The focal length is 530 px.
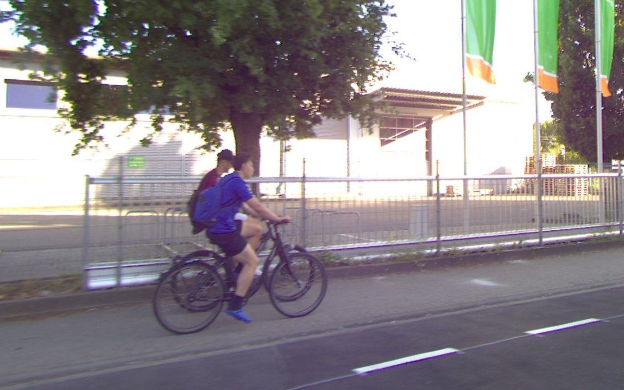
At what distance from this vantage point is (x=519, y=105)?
36733mm

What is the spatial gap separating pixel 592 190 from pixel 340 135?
2105 cm

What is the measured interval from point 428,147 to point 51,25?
27780 mm

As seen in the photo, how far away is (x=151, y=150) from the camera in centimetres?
2748

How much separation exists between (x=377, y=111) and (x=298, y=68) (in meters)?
2.43

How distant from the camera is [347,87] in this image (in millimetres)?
7570

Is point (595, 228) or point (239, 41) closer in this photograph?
point (239, 41)

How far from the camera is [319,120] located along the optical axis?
9344mm

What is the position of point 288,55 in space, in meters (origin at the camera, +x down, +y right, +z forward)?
(-2.23, -0.39, 8.86)

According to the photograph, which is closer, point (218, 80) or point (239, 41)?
point (239, 41)

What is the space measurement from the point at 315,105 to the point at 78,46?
14.1 ft

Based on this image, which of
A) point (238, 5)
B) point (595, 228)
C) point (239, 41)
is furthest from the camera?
point (595, 228)

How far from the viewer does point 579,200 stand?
11008 mm

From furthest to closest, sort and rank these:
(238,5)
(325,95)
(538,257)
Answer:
(538,257) → (325,95) → (238,5)

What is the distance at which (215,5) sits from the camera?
20.2 feet

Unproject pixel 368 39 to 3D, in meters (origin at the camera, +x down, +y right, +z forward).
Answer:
(-2.29, 0.86, 8.01)

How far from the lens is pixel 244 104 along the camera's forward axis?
7.52 metres

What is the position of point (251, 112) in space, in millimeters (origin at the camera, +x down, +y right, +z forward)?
(-1243, -915, 8427)

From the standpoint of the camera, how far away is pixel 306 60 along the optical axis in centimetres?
811

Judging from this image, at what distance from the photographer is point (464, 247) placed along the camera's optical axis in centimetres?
961

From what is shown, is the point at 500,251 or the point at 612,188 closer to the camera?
the point at 500,251

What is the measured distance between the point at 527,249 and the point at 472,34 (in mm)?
4231

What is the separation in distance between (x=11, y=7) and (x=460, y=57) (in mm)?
7462
